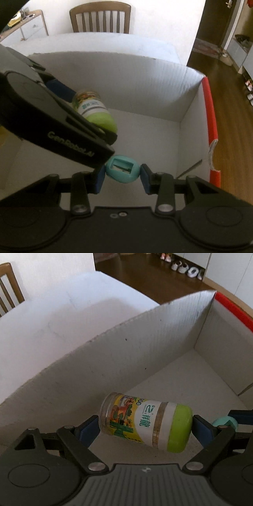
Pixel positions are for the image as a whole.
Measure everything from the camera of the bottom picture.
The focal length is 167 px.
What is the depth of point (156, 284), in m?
1.545
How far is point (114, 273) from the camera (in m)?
1.642
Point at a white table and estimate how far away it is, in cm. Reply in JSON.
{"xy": [36, 318], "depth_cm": 26.7}
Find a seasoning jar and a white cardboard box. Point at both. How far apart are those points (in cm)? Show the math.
Seasoning jar: at (145, 421), depth ≈ 13.1 cm
White cardboard box: at (94, 367), depth ≈ 13.3 cm
Gap across the image ≈ 6.1 cm
Depth gap = 13.3 − 13.1 = 0.2 cm
Straight-line distance = √(gap across the image² + depth gap²) = √(6.1² + 0.2²) = 6.1 cm
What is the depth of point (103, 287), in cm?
31.1
